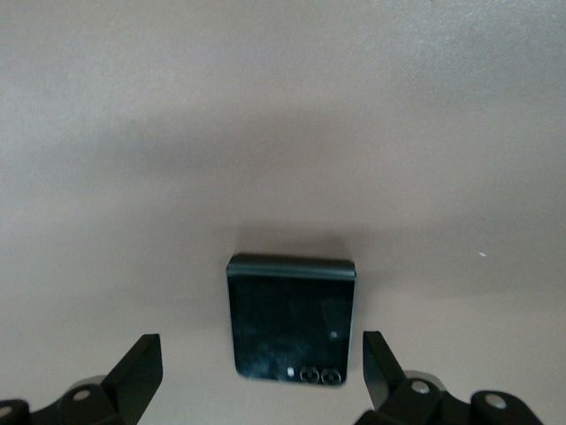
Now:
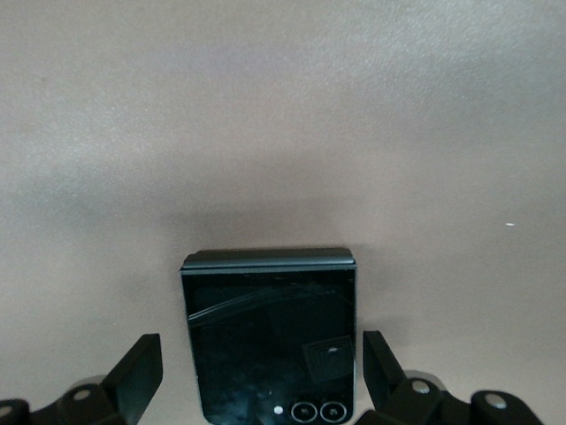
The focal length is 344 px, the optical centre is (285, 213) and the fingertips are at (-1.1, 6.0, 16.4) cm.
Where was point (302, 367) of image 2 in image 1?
[310, 344]
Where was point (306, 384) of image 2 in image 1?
[312, 356]
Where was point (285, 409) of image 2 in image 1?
[295, 371]
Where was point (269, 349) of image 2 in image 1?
[287, 329]
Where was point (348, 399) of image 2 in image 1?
[343, 370]
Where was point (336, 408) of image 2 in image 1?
[333, 375]
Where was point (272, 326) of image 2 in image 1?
[290, 313]
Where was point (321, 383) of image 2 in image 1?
[323, 356]
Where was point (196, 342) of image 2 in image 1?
[234, 318]
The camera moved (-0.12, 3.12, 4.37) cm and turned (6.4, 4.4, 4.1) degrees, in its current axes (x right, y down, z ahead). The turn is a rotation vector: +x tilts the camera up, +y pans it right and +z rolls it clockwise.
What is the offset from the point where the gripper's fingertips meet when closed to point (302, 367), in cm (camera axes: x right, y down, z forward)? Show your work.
Match in image 1: (310, 344)
Lens distortion: small
Corrected for the turn = (310, 344) rotated by (-6.4, -4.4, -4.1) degrees = (295, 388)
Disparity in y = 388 - 367 = 21 px
Pixels from centre = 388 - 213 = 175 px
Depth = (focal length * move down - pixels from centre * move ahead) / disparity = (344 * 3.12 - 175 * 4.37) / 21 = (1073.28 - 764.75) / 21 = 308.53 / 21 = 14.7 cm
Right of the camera = (x - centre x) * depth / focal length = (302 - 285) * 14.7 / 344 = 0.7 cm
Down from the camera = (y - centre y) * depth / focal length = (367 - 213) * 14.7 / 344 = 6.6 cm
From the fingertips = (right, down, depth) - fingertips = (0.7, 6.6, 14.7) - (-1.1, 6.0, 16.4) = (1.8, 0.6, -1.7) cm
Would closing now pinch that exact spot? yes
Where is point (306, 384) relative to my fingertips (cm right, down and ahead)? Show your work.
Match in image 1: (312, 356)
Lens distortion: small
Corrected for the turn = (312, 356) rotated by (-6.4, -4.4, -4.1) degrees = (298, 401)
Disparity in y = 401 - 384 = 17 px
Pixels from centre = 401 - 213 = 188 px
Depth = (focal length * move down - pixels from centre * move ahead) / disparity = (344 * 3.12 - 188 * 4.37) / 17 = (1073.28 - 821.56) / 17 = 251.72 / 17 = 14.8 cm
Right of the camera = (x - centre x) * depth / focal length = (306 - 285) * 14.8 / 344 = 0.9 cm
Down from the camera = (y - centre y) * depth / focal length = (384 - 213) * 14.8 / 344 = 7.4 cm
From the fingertips = (right, down, depth) - fingertips = (0.9, 7.4, 14.8) - (-1.1, 6.0, 16.4) = (2.0, 1.4, -1.6) cm
Would closing now pinch that exact spot? maybe
